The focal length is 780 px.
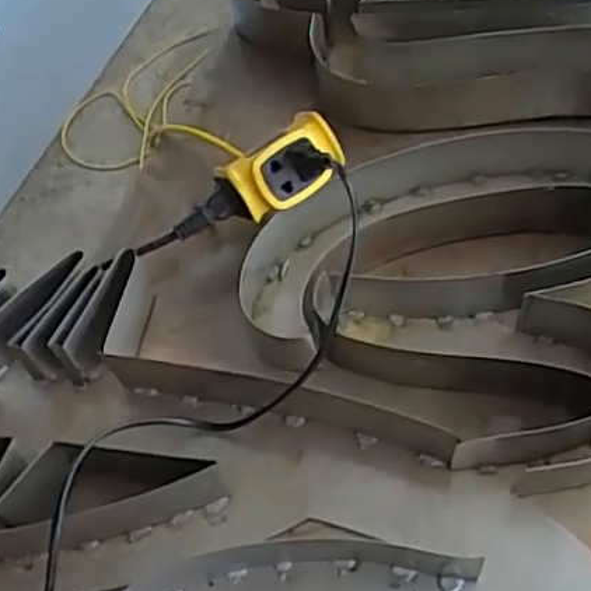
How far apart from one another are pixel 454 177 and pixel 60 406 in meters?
0.34

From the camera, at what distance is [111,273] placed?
21.35 inches

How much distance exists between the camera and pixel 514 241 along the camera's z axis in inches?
22.90

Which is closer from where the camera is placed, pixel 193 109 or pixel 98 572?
pixel 98 572

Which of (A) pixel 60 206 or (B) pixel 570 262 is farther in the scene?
(A) pixel 60 206

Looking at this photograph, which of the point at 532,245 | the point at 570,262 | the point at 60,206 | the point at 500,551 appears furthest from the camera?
the point at 60,206

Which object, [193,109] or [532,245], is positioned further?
[193,109]

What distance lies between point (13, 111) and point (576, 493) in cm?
186.1

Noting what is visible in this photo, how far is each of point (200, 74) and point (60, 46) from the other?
132.2 cm

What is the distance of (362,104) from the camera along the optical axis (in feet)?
2.07

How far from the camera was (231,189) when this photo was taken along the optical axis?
1.807ft

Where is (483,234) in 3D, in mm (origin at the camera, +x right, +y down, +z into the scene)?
(140, -45, 575)

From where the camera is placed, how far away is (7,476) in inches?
18.40

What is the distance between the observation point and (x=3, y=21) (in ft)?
6.16

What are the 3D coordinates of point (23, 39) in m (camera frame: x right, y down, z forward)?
(-0.669, -0.628, 1.906)

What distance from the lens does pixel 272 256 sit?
580mm

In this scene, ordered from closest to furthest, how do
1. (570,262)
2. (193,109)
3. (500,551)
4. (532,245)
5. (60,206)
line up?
(500,551)
(570,262)
(532,245)
(193,109)
(60,206)

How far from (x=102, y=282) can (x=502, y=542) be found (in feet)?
1.00

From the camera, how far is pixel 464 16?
2.113 feet

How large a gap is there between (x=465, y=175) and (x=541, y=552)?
284 millimetres

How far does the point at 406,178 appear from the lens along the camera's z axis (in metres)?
0.59

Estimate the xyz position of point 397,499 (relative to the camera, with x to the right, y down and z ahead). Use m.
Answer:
(0.062, 0.124, 0.482)

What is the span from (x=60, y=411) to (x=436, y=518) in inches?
10.49
